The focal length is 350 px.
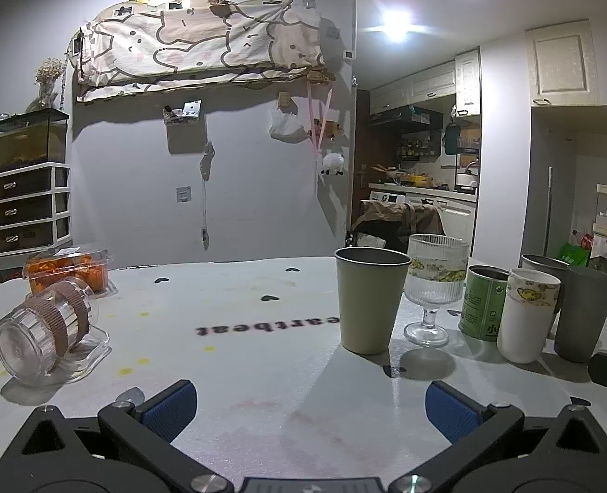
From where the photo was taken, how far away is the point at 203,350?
0.365 metres

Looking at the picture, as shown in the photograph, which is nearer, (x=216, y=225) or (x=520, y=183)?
(x=216, y=225)

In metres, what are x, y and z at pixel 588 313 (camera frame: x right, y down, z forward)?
(0.352, 0.066, 0.318)

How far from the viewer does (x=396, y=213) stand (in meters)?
1.485

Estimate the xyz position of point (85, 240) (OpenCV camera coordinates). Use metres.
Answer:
(-0.865, -0.055, 1.192)

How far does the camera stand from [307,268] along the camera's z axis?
0.726 metres

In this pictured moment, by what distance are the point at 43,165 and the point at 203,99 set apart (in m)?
0.638

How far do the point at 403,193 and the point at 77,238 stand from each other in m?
2.647

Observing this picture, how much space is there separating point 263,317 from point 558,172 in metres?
2.126

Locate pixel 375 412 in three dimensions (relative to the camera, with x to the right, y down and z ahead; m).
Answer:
(0.061, 0.138, 0.263)

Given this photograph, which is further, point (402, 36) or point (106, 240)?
point (402, 36)

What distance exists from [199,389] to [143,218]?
3.701ft

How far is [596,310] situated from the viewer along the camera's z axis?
312mm

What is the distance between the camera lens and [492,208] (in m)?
1.957

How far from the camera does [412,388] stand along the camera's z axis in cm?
29.9

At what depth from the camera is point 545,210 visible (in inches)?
67.41

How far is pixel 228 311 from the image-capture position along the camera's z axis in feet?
1.580

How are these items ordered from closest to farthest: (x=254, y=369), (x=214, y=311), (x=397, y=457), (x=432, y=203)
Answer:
(x=397, y=457) < (x=254, y=369) < (x=214, y=311) < (x=432, y=203)

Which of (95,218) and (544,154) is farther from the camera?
(544,154)

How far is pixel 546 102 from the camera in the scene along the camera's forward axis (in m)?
1.429

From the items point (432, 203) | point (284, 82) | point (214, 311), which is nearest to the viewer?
point (214, 311)

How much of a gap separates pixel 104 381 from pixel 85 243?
1.140 metres

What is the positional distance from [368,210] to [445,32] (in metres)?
1.467
